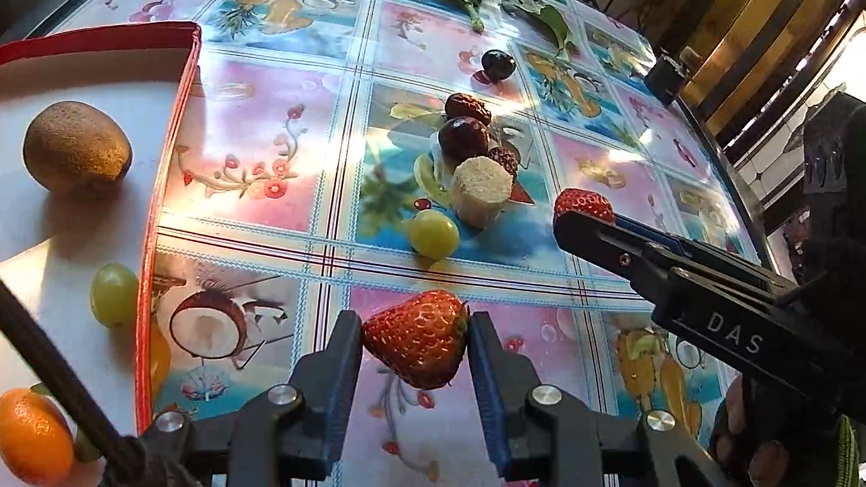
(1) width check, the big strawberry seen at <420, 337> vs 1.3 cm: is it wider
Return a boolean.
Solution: true
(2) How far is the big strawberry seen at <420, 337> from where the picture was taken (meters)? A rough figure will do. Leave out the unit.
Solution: 0.11
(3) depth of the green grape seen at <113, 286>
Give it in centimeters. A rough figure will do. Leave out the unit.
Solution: 11
